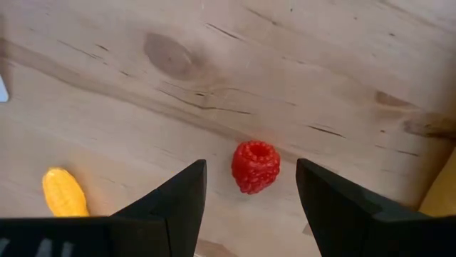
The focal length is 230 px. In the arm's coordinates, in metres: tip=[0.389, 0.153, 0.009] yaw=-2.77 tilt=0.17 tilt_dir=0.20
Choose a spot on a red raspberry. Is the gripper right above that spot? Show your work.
Red raspberry: pixel (254, 166)
Spot straight below the gripper: (255, 168)
Gap right in the image ~ 0.000 m
Gap up in the image ~ 0.002 m
Image right, in the arm's axes = (cos(yaw), sin(yaw)) = (cos(-2.77), sin(-2.77)) = (-0.932, -0.363)
Image up, in the arm's axes = (-sin(yaw), cos(yaw)) = (0.363, -0.932)
Move = gap right * image right + gap up * image up = 0.000 * (-0.932, -0.363) + 0.002 * (0.363, -0.932) = (0.001, -0.002) m
Goal = tip + move = (0.389, 0.153) + (0.001, -0.002) = (0.390, 0.151) m
Length of the move = sqrt(0.001**2 + (-0.002)**2) = 0.002 m
Lined up (within 0.02 m)? 0.002 < 0.02, so yes
